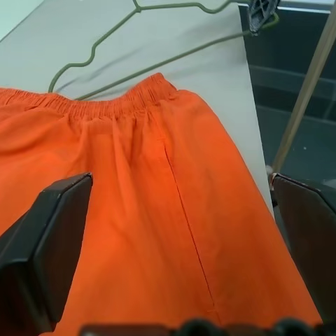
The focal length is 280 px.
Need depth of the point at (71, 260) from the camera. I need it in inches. 3.1 in
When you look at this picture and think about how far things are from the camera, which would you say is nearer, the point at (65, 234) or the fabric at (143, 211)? the point at (65, 234)
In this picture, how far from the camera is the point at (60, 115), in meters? 0.271 m
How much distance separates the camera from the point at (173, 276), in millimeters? 178 mm
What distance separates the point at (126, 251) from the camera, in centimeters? 18.6 cm
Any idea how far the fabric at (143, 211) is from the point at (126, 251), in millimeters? 32 mm
